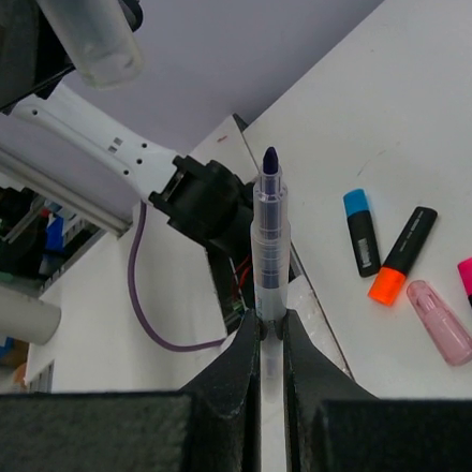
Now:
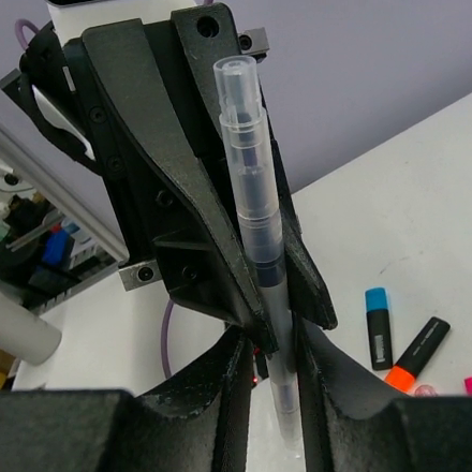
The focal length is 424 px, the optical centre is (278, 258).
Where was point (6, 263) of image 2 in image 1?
[13, 257]
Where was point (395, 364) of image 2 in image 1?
[382, 265]
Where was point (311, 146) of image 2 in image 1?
[268, 58]
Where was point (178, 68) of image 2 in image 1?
moved
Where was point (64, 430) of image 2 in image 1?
on the gripper
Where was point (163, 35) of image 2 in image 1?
moved
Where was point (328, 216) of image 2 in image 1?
[297, 129]
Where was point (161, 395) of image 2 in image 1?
on the gripper
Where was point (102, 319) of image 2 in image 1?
[95, 287]
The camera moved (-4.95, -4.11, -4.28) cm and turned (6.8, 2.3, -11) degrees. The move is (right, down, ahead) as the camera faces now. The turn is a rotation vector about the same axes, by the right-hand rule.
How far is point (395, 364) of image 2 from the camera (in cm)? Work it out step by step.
In image 1: (382, 265)
Lens distortion: small
Without the rotation = (382, 265) rotated by (-6.8, -2.3, 11) degrees = (357, 333)
Shift in x = 357 - 395 = -38 px
Pixels from centre = 357 - 278 = 79 px
Depth = (focal length * move right - pixels from centre * move ahead) / shift = (424 * (-4.95) - 79 * (-4.28)) / (-38) = (-2098.8 - (-338.12)) / (-38) = -1760.68 / (-38) = 46.3 cm
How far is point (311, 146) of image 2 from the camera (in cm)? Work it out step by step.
In image 1: (268, 58)
Lens distortion: small
Without the rotation = (268, 58) rotated by (-6.8, -2.3, 11) degrees = (284, 116)
Shift in y = 116 - 146 = -30 px
Pixels from centre = 116 - 258 = -142 px
Depth = (focal length * move down - pixels from centre * move ahead) / shift = (424 * (-4.11) - (-142) * (-4.28)) / (-30) = (-1742.64 - 607.76) / (-30) = -2350.4 / (-30) = 78.3 cm
